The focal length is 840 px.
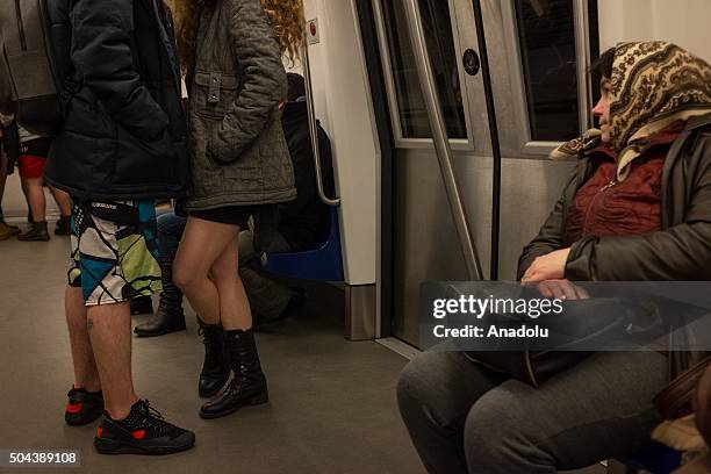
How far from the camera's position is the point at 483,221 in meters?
3.02

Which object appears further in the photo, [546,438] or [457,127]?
[457,127]

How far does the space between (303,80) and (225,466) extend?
201 cm

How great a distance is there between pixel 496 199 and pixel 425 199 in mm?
546

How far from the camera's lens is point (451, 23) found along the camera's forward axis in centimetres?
299

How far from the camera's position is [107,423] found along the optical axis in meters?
2.42

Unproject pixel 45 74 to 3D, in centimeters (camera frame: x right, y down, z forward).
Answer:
(-79, -42, 216)

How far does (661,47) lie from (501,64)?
4.25 feet

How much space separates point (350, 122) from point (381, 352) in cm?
97

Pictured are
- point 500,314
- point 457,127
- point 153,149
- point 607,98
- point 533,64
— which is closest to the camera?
point 500,314

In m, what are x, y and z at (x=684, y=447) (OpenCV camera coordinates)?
(0.48, 0.31, 1.23)

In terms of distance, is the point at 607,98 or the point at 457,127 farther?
the point at 457,127

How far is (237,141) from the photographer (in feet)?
8.00

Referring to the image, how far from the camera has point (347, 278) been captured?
12.0 ft

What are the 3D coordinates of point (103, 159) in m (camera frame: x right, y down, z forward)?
(-0.66, -0.20, 2.20)

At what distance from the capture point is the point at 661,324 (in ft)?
4.59

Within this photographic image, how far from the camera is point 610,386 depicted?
1.43 m

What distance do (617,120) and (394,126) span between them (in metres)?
2.04

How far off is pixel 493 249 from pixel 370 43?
3.54 ft

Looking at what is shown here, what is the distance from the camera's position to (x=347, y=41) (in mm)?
3488

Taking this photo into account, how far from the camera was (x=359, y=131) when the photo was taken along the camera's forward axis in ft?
11.6

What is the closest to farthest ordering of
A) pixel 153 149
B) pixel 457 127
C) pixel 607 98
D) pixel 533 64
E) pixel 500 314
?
1. pixel 500 314
2. pixel 607 98
3. pixel 153 149
4. pixel 533 64
5. pixel 457 127
